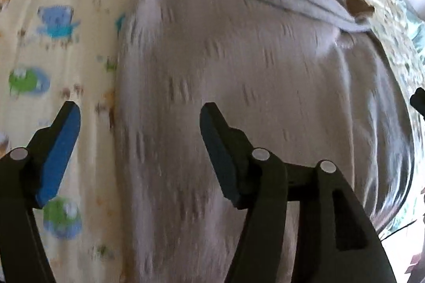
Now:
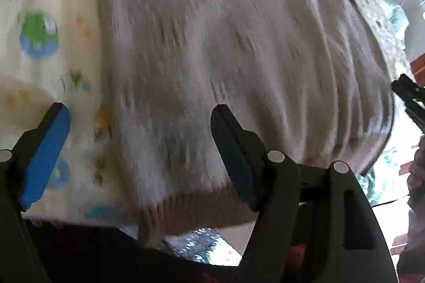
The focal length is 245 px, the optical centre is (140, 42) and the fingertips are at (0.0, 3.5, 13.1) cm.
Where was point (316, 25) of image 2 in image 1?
[346, 113]
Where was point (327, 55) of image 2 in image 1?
[351, 151]
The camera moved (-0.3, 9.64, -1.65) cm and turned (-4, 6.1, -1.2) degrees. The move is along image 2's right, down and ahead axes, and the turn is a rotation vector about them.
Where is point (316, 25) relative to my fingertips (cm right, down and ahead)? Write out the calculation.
In image 1: (346, 113)
Lens distortion: too large to triangulate
Depth by eye ≈ 21.6 cm
Right of the camera ≈ 19.3 cm
Down from the camera ≈ -1.9 cm
Offset = (right, down, depth) - fingertips = (19.3, -1.9, 21.6) - (0.0, 3.5, 13.1) = (19.3, -5.4, 8.5) cm
Between the fingers? no
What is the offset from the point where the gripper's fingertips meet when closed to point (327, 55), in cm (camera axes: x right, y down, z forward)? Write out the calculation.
In image 1: (351, 151)
Lens distortion: too large to triangulate
Depth by eye ≈ 19.6 cm
Right of the camera ≈ 19.0 cm
Down from the camera ≈ 1.3 cm
Offset = (right, down, depth) - fingertips = (19.0, 1.3, 19.6) - (0.0, 3.5, 13.1) = (19.0, -2.2, 6.5) cm
Between the fingers? no
